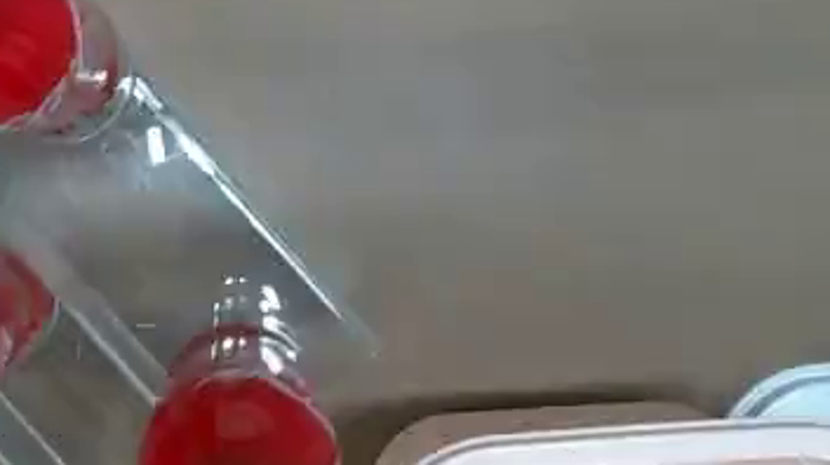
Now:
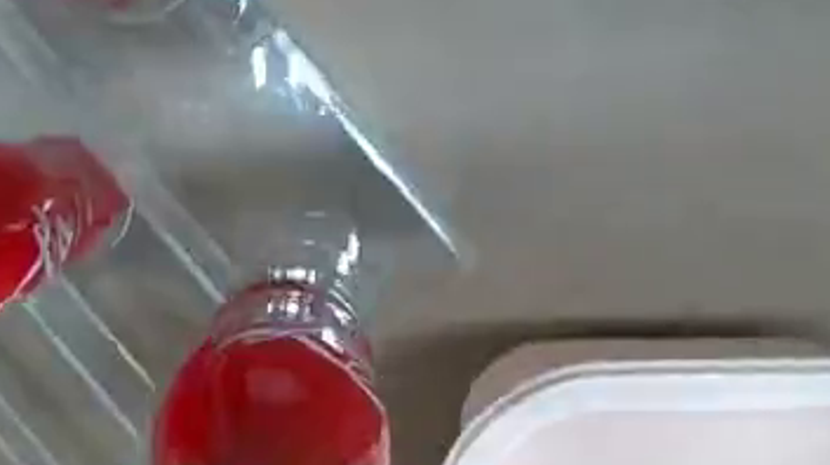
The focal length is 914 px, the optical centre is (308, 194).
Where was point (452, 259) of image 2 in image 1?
[355, 342]
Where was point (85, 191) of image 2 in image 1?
[21, 297]
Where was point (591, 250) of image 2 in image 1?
[479, 328]
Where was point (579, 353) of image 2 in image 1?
[475, 423]
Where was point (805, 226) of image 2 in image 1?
[662, 300]
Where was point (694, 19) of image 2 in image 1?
[559, 120]
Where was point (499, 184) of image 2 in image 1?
[395, 271]
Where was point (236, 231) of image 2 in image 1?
[152, 323]
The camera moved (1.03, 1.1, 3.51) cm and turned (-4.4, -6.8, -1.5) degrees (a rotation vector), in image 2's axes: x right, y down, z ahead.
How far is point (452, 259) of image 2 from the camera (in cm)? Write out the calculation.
In image 1: (355, 342)
Lens distortion: small
With the camera's turn undone = (355, 342) rotated by (4.4, 6.8, 1.5) degrees = (461, 275)
Disparity in y = 275 - 259 = 16 px
Pixels from centre = 275 - 194 = 81 px
Depth = (focal length * move down - pixels from centre * move ahead) / disparity = (914 * 1.1 - 81 * 3.51) / 16 = (1005.4 - 284.31) / 16 = 721.09 / 16 = 45.1 cm
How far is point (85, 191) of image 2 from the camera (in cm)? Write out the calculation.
In image 1: (21, 297)
Lens distortion: small
With the camera's turn undone = (21, 297) rotated by (4.4, 6.8, 1.5) degrees = (136, 218)
Disparity in x = 136 - 85 = 51 px
Pixels from centre = 136 - 308 = -172 px
Depth = (focal length * move right - pixels from centre * move ahead) / disparity = (914 * 1.03 - (-172) * 3.51) / 51 = (941.42 - (-603.72)) / 51 = 1545.14 / 51 = 30.3 cm
